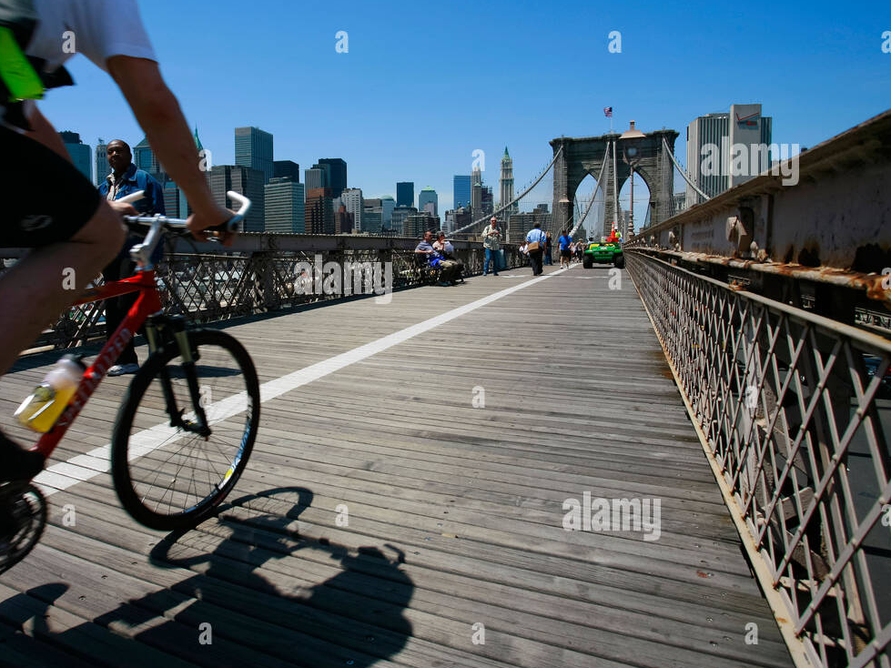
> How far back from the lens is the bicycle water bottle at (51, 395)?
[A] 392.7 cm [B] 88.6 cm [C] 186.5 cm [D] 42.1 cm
[C] 186.5 cm
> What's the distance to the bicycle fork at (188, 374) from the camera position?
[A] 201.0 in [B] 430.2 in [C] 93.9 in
[C] 93.9 in
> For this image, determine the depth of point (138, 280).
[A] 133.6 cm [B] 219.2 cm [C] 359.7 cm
[B] 219.2 cm
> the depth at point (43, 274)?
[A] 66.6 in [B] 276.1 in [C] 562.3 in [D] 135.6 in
[A] 66.6 in
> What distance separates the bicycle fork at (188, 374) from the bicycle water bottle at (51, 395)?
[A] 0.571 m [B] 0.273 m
[A] 0.571 m
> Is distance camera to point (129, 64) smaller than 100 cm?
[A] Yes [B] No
[B] No
